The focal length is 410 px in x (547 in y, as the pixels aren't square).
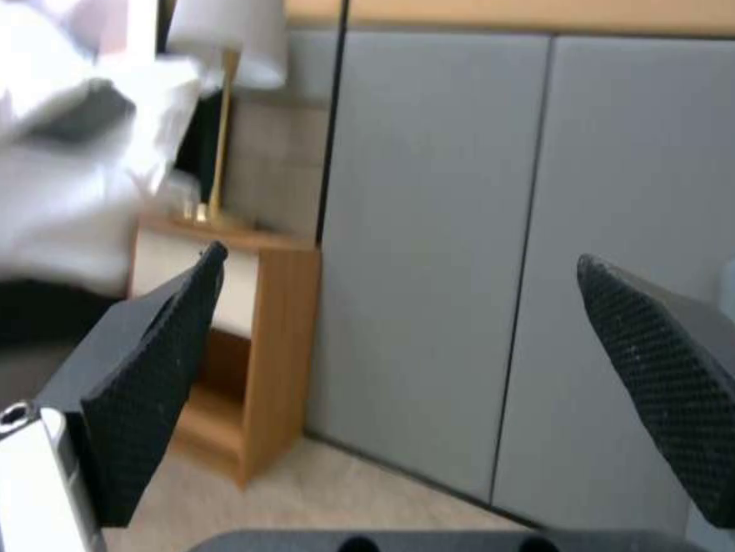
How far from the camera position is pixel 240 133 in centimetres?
127.9

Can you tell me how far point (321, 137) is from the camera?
1179 mm

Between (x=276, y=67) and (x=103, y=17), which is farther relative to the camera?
(x=103, y=17)

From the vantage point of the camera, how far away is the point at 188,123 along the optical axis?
122.2 centimetres

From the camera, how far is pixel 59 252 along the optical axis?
2.868ft

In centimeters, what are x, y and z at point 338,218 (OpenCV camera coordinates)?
(-8.1, -12.6, 117.0)

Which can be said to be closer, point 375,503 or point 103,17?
point 375,503

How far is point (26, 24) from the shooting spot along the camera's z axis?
0.869 meters

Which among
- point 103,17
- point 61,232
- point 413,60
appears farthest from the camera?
point 103,17

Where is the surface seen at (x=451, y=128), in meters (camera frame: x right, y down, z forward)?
(0.218, -0.287, 1.047)

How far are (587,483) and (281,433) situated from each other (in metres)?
0.768

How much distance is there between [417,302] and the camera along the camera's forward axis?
1.095 meters

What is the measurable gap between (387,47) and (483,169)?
36.4 cm

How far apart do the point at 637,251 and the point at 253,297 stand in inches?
34.05

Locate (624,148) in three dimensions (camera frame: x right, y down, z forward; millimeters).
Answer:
(585, -217, 906)

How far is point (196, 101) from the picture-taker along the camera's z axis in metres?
1.235

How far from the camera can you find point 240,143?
50.41 inches

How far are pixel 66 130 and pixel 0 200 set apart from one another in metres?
0.241

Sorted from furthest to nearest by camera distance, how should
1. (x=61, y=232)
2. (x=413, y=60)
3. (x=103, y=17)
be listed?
(x=103, y=17)
(x=413, y=60)
(x=61, y=232)

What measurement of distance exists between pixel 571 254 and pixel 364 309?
54.0 cm

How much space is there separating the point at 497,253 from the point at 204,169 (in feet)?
3.022

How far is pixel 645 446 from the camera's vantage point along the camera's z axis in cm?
90.6
